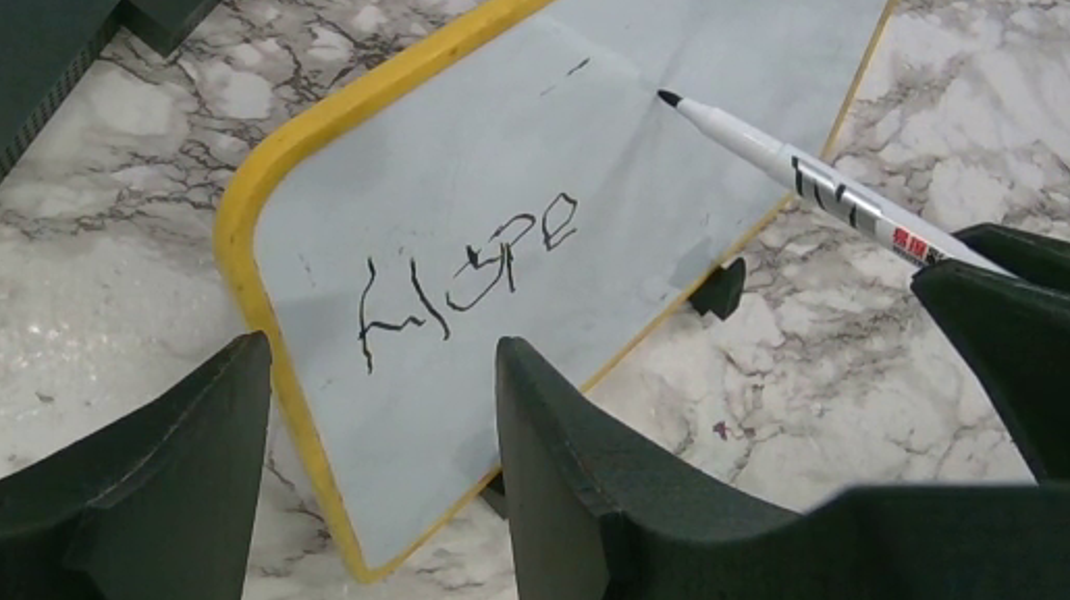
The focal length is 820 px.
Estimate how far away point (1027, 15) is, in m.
0.534
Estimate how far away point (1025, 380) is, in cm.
18.9
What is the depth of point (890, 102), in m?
0.470
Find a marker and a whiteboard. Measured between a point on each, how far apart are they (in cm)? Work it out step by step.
Marker: pixel (917, 241), depth ≈ 19.6 cm
Whiteboard: pixel (501, 185), depth ≈ 19.4 cm
Gap in the image plane ≈ 10.2 cm
Depth gap = 19.6 - 19.4 = 0.2 cm
Straight-line distance = √(gap in the image plane² + depth gap²) = √(10.2² + 0.2²) = 10.2 cm
